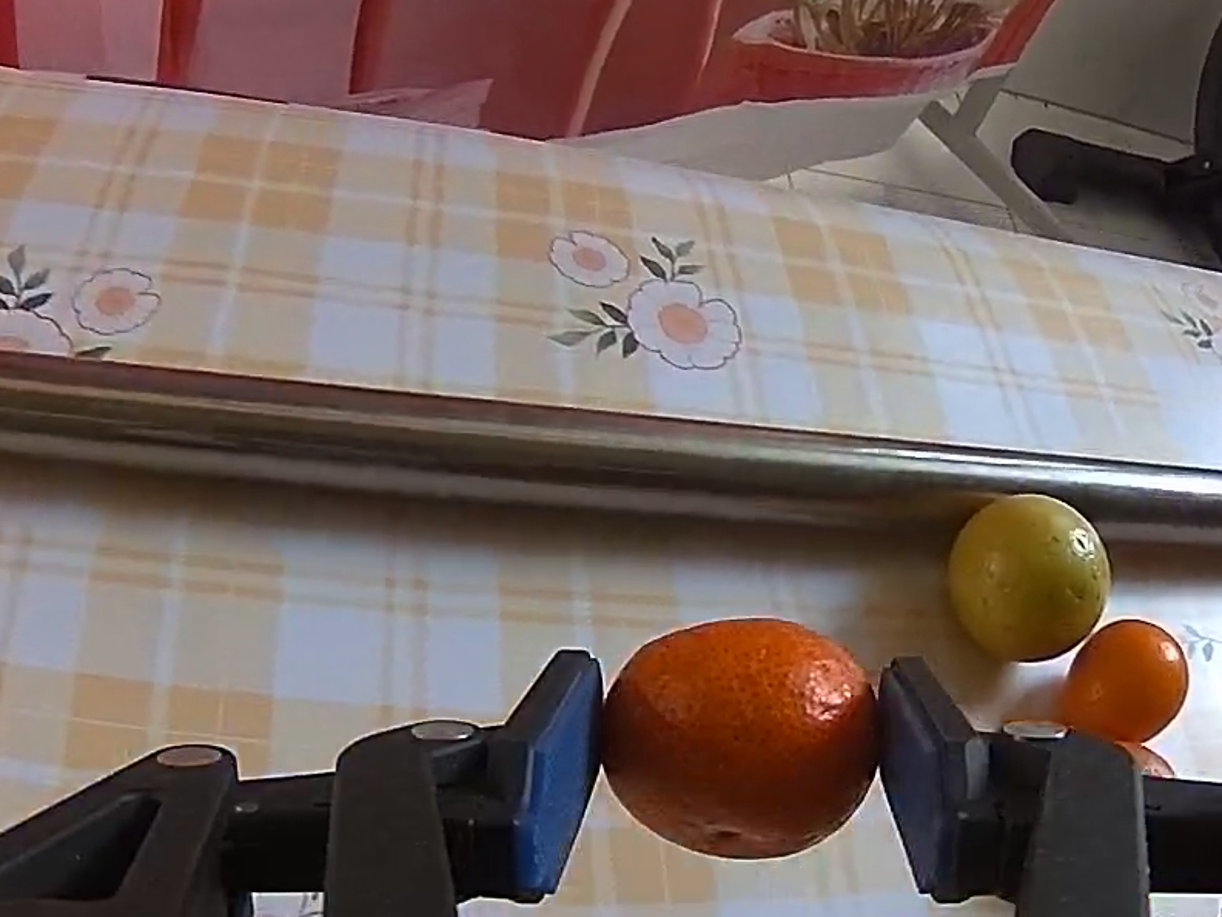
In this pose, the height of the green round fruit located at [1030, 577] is 4.2 cm.
